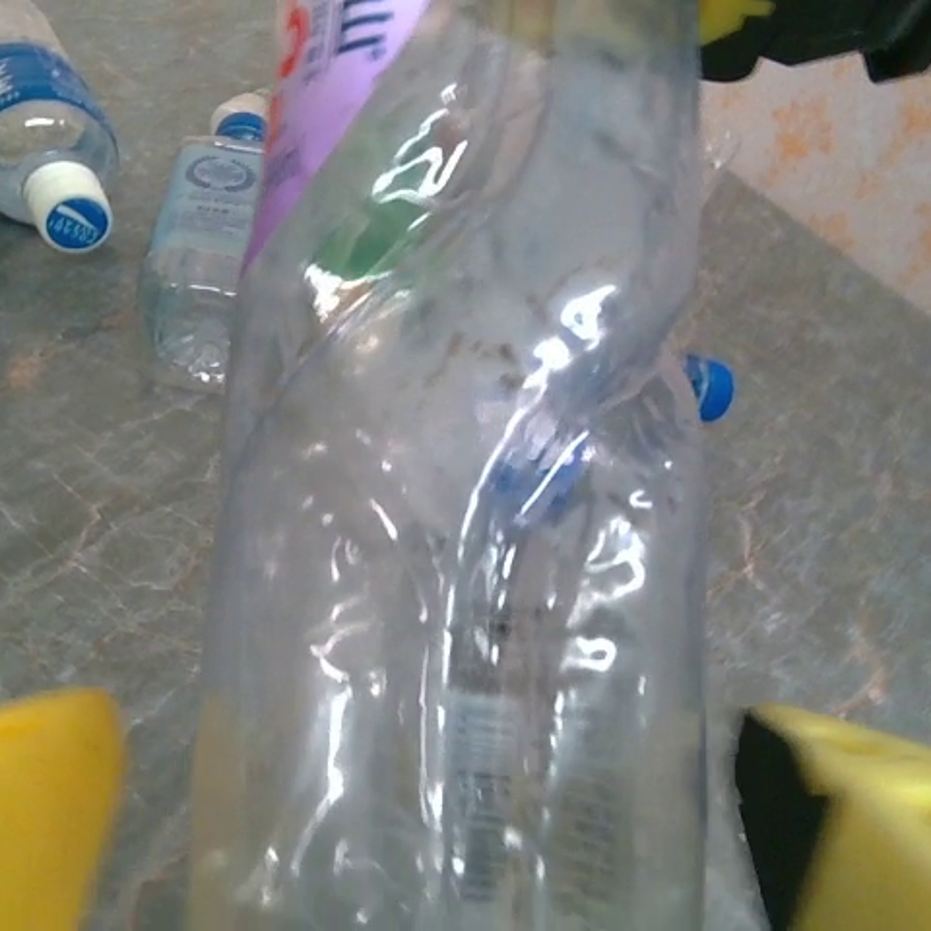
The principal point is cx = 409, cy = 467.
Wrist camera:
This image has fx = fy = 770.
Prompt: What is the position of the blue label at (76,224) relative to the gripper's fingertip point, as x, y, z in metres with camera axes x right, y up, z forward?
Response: (-0.137, 0.134, 0.217)

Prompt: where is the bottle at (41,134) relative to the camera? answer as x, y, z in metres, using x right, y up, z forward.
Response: (-0.151, 0.137, 0.311)

